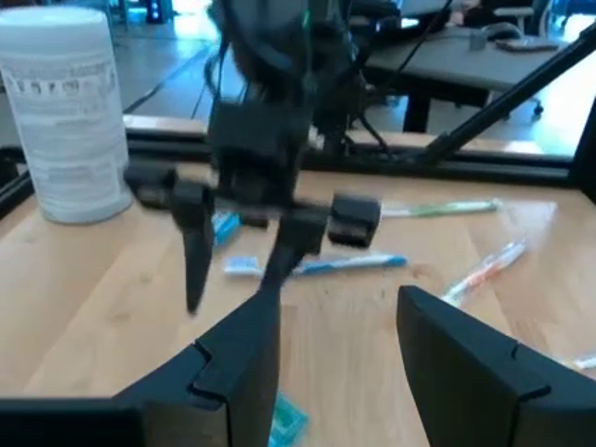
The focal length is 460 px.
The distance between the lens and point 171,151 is 66 cm.
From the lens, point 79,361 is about 35 cm away.
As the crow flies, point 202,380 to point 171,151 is 63 cm.
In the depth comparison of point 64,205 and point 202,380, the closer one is point 202,380.
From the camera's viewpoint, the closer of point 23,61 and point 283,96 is point 283,96.
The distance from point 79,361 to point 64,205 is 21 cm.
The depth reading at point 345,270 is 45 cm.
